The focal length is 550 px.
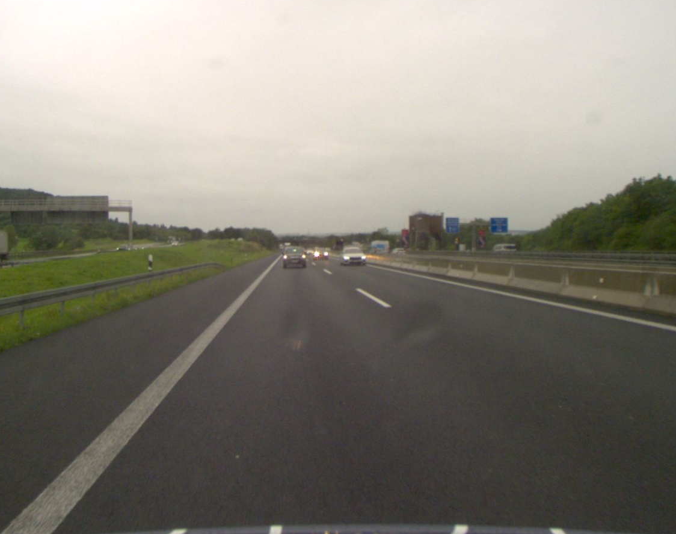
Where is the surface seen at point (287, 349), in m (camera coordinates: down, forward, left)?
(1.32, 8.87, 0.89)

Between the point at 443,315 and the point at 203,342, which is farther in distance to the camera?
the point at 443,315

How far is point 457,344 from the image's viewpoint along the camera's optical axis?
916 cm

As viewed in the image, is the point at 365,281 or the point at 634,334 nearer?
the point at 634,334

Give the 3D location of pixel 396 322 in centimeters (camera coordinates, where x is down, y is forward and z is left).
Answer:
(115, 1177, -112)

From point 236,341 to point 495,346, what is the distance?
4346 millimetres

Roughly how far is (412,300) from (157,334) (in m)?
8.02

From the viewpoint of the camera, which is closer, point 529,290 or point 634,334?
point 634,334

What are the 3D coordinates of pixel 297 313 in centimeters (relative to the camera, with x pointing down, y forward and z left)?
(115, 1360, 111)

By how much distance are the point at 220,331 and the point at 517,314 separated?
6688 millimetres

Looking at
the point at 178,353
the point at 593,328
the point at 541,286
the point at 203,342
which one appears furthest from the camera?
the point at 541,286

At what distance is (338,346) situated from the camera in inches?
359

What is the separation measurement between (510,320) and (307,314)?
182 inches

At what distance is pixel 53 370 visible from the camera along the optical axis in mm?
7495

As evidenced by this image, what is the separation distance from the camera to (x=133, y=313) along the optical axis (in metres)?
14.5

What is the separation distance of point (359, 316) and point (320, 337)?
3.02 metres

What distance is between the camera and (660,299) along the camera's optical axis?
1182cm

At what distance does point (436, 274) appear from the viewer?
27.7 metres

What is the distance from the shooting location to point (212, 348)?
8.95m

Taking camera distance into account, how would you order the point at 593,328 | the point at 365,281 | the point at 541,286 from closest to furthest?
the point at 593,328 → the point at 541,286 → the point at 365,281

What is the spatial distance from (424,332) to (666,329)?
423cm

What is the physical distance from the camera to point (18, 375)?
7197 mm

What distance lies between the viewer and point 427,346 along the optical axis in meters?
9.09
